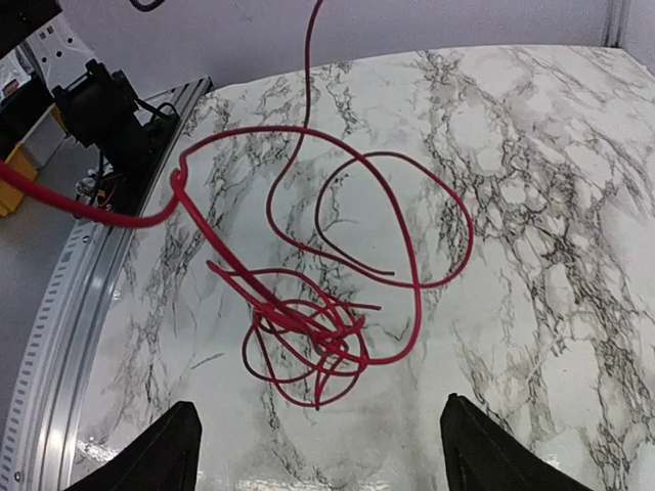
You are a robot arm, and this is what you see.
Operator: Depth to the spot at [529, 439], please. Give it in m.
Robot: around 0.155 m
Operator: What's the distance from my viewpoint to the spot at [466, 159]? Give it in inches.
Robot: around 11.5 in
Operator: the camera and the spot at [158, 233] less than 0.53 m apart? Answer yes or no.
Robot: yes
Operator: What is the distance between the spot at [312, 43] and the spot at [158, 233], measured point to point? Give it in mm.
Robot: around 383 mm
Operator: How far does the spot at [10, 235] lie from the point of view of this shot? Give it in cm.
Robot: around 44.1 cm
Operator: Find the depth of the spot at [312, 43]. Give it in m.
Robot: around 0.500 m
